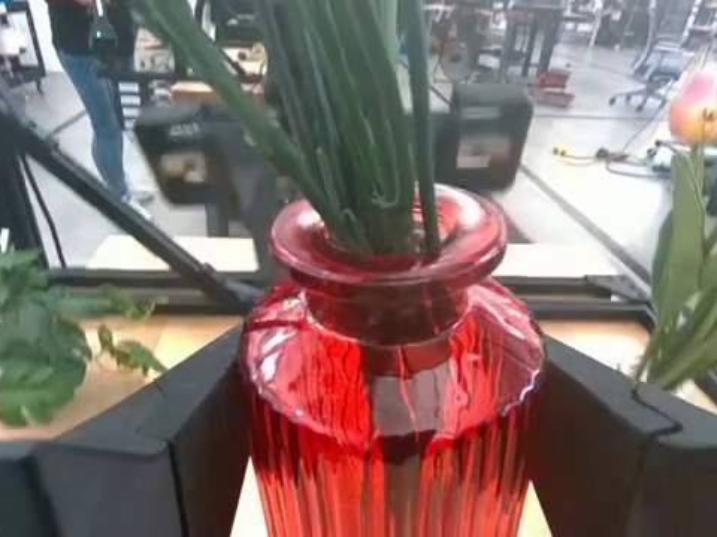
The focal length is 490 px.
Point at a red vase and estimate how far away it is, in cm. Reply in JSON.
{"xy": [390, 343], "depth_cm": 7.4}
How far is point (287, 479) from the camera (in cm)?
7.8
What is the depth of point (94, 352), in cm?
42.5
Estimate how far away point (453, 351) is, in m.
0.075
